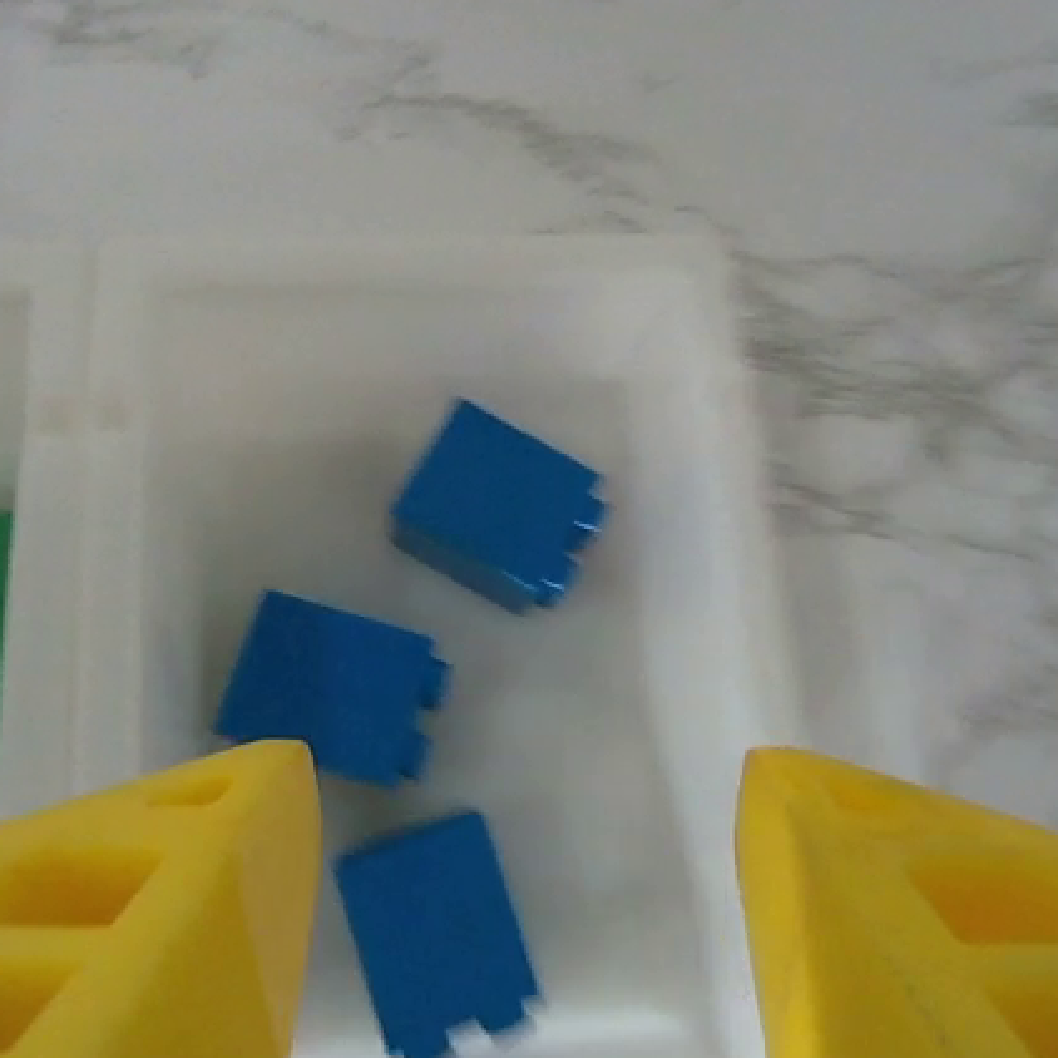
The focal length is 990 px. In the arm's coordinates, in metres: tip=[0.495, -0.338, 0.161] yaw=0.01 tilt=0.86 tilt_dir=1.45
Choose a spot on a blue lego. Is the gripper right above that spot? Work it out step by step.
Blue lego: pixel (442, 956)
Going straight down, the gripper lands at: (452, 810)
Offset right in the picture ≈ -0.001 m
Offset up in the picture ≈ -0.028 m
Picture right, in the arm's axes = (cos(yaw), sin(yaw)) = (cos(0.01), sin(0.01)) = (1.000, 0.010)
Picture up, in the arm's axes = (-sin(yaw), cos(yaw)) = (-0.010, 1.000)
Move = offset right · picture right + offset up · picture up = -0.001 · (1.000, 0.010) + (-0.028) · (-0.010, 1.000) = (-0.001, -0.028) m
Target = tip + move = (0.495, -0.338) + (-0.001, -0.028) = (0.494, -0.366) m
Distance to move = √((-0.001)² + (-0.028)²) = 0.028 m
Lined up (within 0.02 m)? 0.028 ≥ 0.02, so no
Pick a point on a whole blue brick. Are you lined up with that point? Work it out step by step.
Whole blue brick: pixel (492, 507)
Going straight down, the gripper lands at: (452, 810)
Offset right in the picture ≈ 0.006 m
Offset up in the picture ≈ 0.064 m
Picture right, in the arm's axes = (cos(yaw), sin(yaw)) = (cos(0.01), sin(0.01)) = (1.000, 0.010)
Picture up, in the arm's axes = (-sin(yaw), cos(yaw)) = (-0.010, 1.000)
Move = offset right · picture right + offset up · picture up = 0.006 · (1.000, 0.010) + 0.064 · (-0.010, 1.000) = (0.005, 0.064) m
Target = tip + move = (0.495, -0.338) + (0.005, 0.064) = (0.500, -0.274) m
Distance to move = √(0.005² + 0.064²) = 0.064 m
Lined up (within 0.02 m)? 0.064 ≥ 0.02, so no
